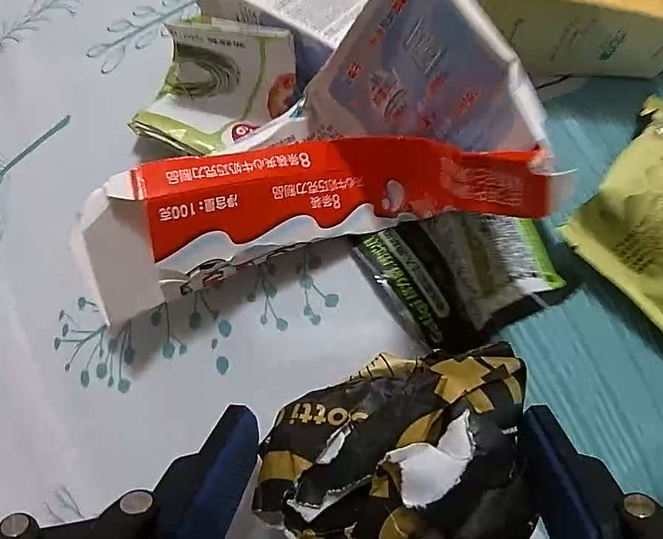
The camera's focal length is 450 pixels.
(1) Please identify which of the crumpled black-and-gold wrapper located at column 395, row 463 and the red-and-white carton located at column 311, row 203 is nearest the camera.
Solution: Should be the crumpled black-and-gold wrapper.
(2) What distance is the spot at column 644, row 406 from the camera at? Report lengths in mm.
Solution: Roughly 141 millimeters.
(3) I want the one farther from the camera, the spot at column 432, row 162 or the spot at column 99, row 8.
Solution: That would be the spot at column 99, row 8.
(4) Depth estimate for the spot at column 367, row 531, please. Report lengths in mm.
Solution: The spot at column 367, row 531 sits about 89 millimeters away.
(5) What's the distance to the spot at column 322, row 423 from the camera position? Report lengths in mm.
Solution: Estimated at 97 millimeters.
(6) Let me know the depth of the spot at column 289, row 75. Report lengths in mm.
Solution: Maybe 159 millimeters.
